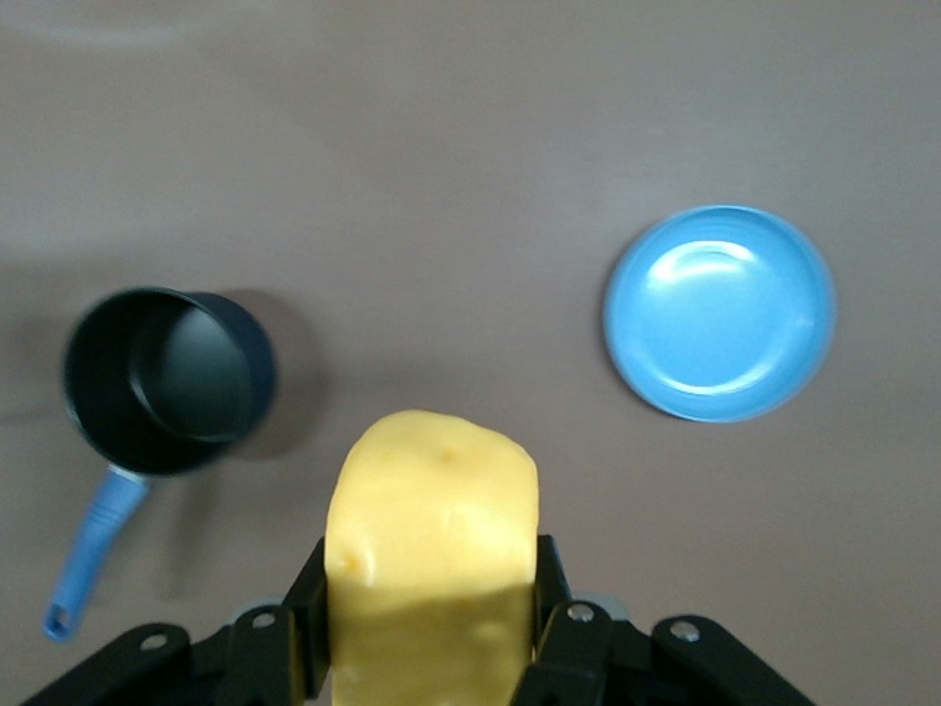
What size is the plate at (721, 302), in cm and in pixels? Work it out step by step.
Physical size ≈ 20.8 cm
Edges: (603, 313), (835, 313)
Apparent size = 835 - 603 = 232 px
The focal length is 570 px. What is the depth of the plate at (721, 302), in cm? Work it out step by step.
Depth = focal length · physical size / apparent size = 570 · 20.8 / 232 = 51.1 cm
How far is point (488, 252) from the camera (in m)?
0.546
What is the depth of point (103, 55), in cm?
55.0
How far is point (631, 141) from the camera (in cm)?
52.5
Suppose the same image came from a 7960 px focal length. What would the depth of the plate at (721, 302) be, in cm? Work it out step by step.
Depth = focal length · physical size / apparent size = 7960 · 20.8 / 232 = 713.7 cm
